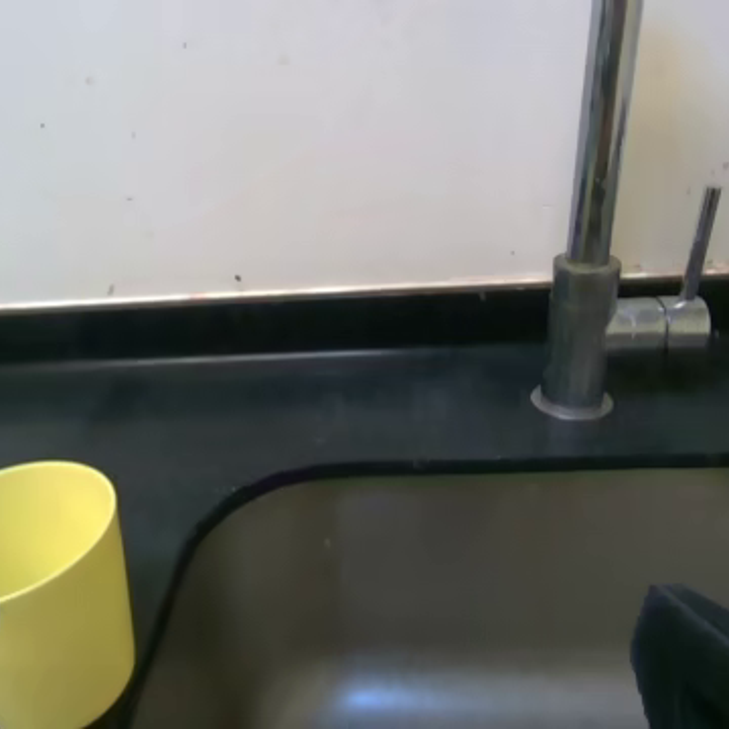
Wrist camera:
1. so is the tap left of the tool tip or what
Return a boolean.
false
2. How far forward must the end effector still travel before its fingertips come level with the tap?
29.5 cm.
